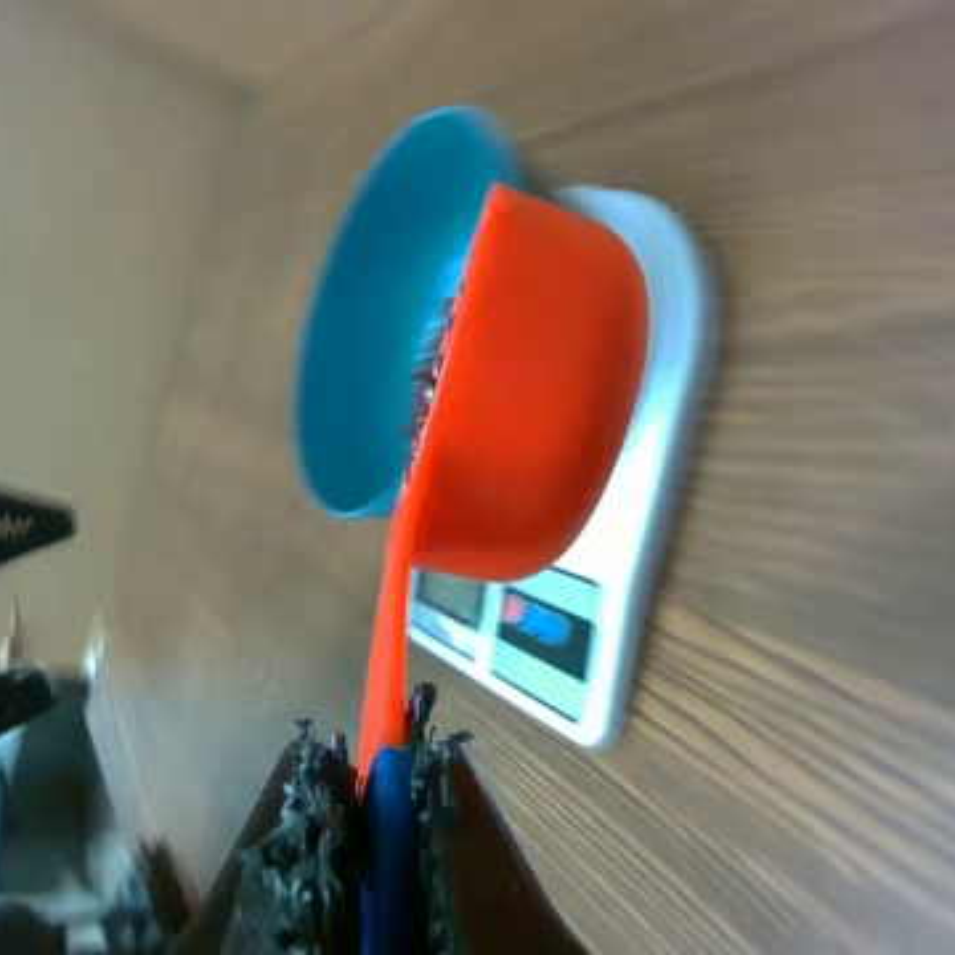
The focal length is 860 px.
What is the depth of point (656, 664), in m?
0.32
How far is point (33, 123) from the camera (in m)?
0.93
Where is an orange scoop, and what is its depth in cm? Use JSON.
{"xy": [537, 383], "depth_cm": 13.6}
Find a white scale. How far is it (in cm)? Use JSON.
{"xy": [545, 635], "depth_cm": 35.0}
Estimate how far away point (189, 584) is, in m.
0.83
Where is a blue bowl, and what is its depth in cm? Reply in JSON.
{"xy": [407, 226], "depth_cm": 40.7}
